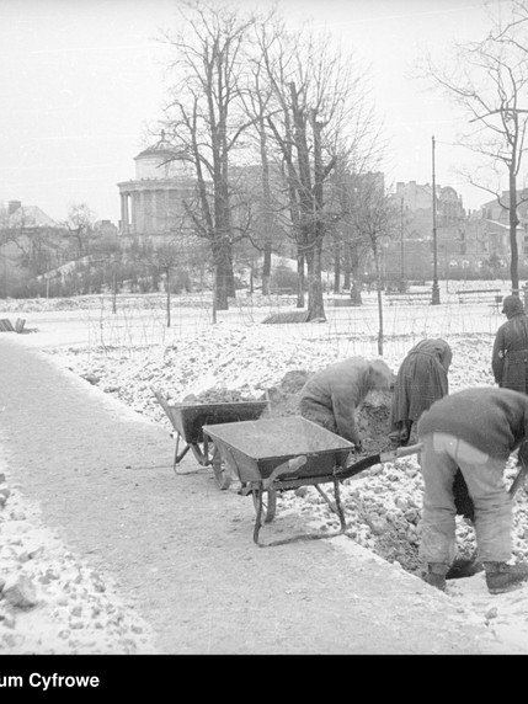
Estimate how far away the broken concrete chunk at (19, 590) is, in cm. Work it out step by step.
Edge pixels: (0, 591), (36, 591)
Actual size ≈ 18.9 cm
Size in pixels = 36 - 0 = 36 px
Focal length ≈ 770 px
Distance = focal length × actual size / size in pixels = 770 × 18.9 / 36 = 404.2 cm
